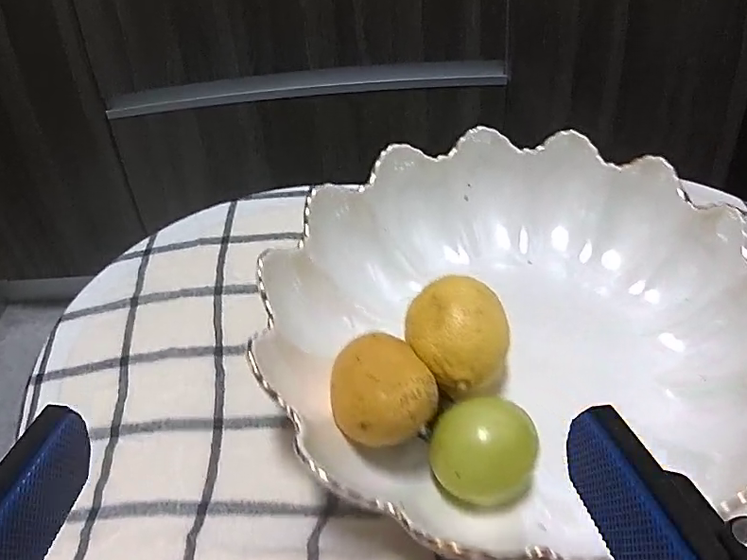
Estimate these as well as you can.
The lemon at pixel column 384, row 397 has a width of 4.7 cm.
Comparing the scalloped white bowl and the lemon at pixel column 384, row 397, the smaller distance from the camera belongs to the lemon.
